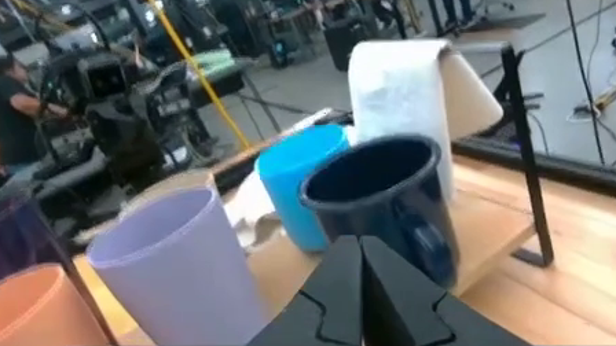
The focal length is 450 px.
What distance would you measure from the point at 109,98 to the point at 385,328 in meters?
0.570

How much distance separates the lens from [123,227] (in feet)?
0.902

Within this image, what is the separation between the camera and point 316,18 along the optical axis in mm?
5609

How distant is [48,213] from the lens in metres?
1.106

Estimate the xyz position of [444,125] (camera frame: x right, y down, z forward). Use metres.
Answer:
(0.112, -0.039, 0.362)

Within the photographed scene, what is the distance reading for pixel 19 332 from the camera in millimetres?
204

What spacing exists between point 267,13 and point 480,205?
554.9 cm

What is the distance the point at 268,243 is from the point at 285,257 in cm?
4.0

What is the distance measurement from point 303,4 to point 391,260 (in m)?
5.799

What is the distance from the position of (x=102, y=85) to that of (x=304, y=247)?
0.357 metres

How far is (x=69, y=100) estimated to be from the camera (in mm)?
584

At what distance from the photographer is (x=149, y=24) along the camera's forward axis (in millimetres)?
1228

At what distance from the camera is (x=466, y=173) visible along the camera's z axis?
523 millimetres

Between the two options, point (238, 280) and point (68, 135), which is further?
point (68, 135)

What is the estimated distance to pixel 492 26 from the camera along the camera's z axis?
4.910m

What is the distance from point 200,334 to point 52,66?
48.8cm

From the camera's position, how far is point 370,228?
0.281 meters

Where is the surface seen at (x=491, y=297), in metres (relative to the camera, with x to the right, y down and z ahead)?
(0.142, 0.096, 0.339)

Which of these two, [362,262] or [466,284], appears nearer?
[362,262]

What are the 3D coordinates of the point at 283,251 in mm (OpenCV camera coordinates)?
(-22, 75, 427)

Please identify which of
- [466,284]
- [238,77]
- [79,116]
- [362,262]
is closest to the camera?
[362,262]

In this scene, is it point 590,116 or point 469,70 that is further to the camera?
point 590,116

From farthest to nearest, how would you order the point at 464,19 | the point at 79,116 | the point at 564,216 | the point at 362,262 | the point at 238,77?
the point at 464,19, the point at 238,77, the point at 79,116, the point at 564,216, the point at 362,262
